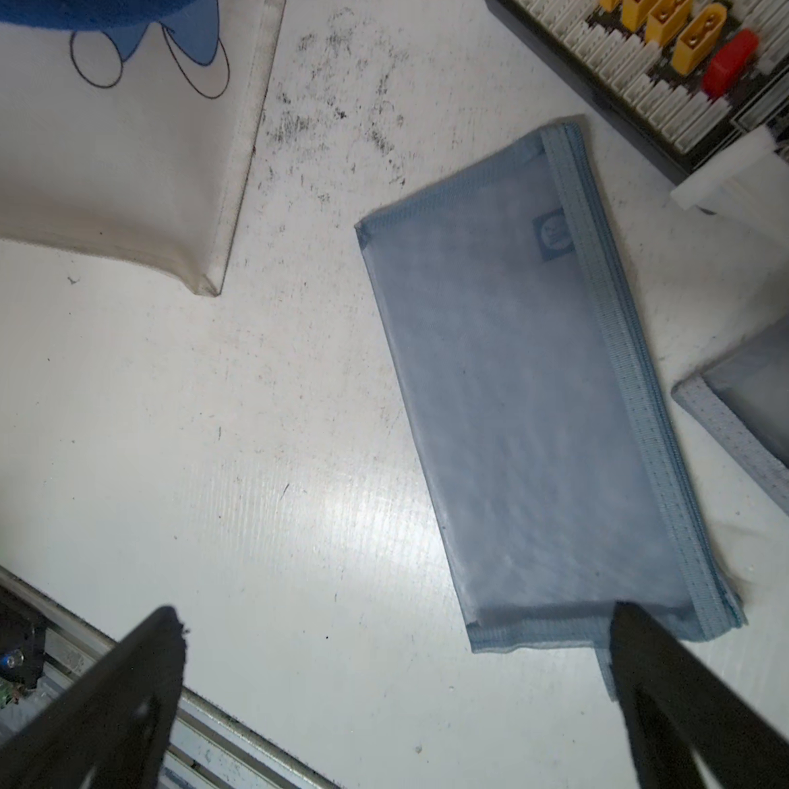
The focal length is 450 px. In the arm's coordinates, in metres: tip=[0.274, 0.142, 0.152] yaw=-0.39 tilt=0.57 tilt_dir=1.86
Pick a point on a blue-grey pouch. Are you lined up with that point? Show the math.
Blue-grey pouch: pixel (572, 526)
Spot straight below the gripper: (499, 476)
Offset right in the image ≈ 0.034 m
Offset up in the image ≈ -0.020 m
Image right, in the arm's axes = (cos(yaw), sin(yaw)) = (cos(-0.39), sin(-0.39)) = (0.925, -0.380)
Image up, in the arm's axes = (-sin(yaw), cos(yaw)) = (0.380, 0.925)
Move = offset right × image right + offset up × image up = 0.034 × (0.925, -0.380) + (-0.020) × (0.380, 0.925) = (0.024, -0.031) m
Target = tip + move = (0.274, 0.142) + (0.024, -0.031) = (0.298, 0.111) m
Length of the move = √(0.024² + (-0.031)²) = 0.039 m
Lined up (within 0.02 m)? 0.039 ≥ 0.02, so no
